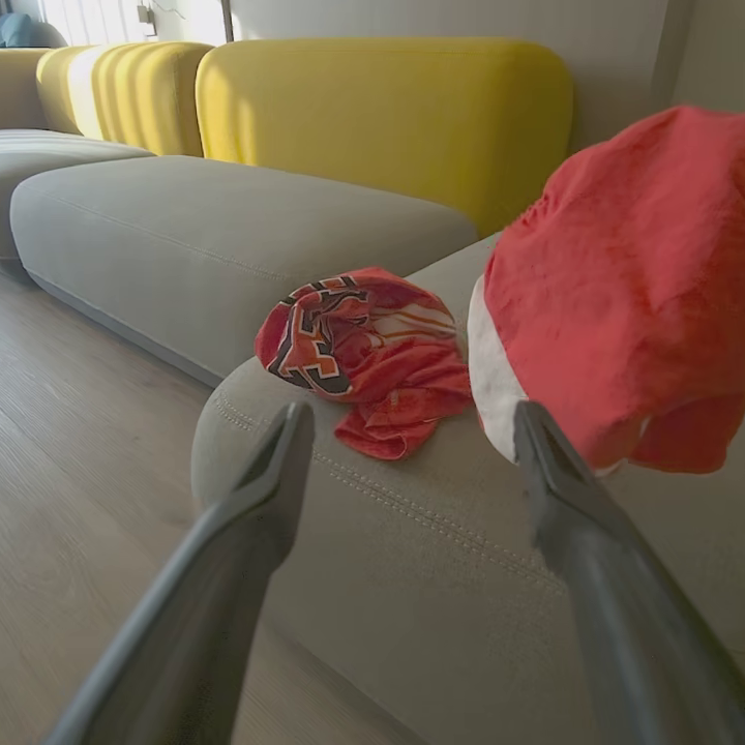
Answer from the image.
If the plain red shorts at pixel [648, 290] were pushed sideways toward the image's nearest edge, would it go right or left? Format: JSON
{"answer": "right"}
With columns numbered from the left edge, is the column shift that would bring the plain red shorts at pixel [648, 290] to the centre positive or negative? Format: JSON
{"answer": "negative"}
